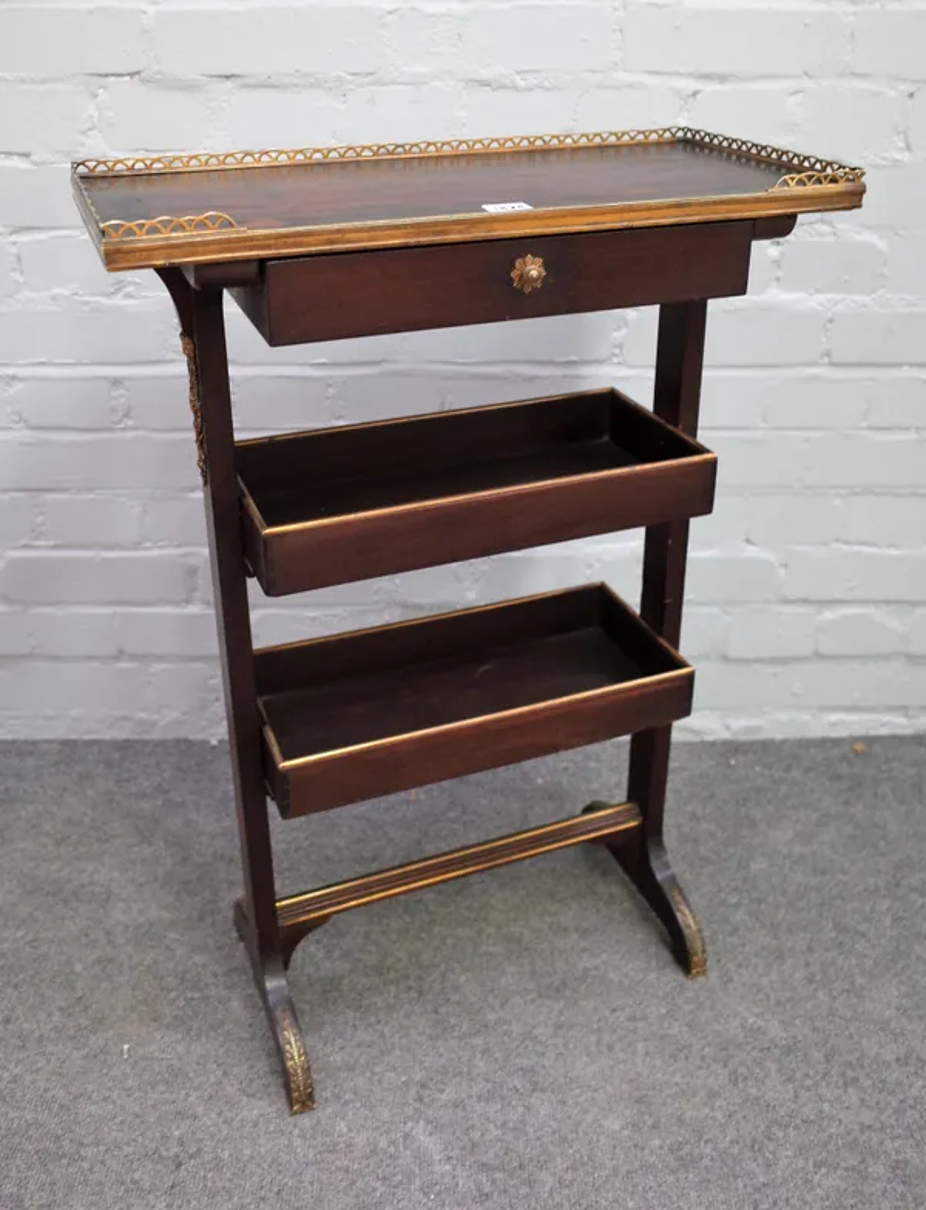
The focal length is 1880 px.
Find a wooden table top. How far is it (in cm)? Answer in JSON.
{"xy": [437, 195], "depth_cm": 136.6}
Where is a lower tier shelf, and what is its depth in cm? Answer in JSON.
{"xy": [459, 696], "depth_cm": 157.6}
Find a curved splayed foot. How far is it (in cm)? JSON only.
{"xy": [280, 1014], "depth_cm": 156.4}
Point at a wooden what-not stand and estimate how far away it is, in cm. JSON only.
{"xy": [451, 476], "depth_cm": 154.5}
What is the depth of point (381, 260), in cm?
127.8
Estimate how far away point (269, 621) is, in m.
1.910
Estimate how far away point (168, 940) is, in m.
1.701
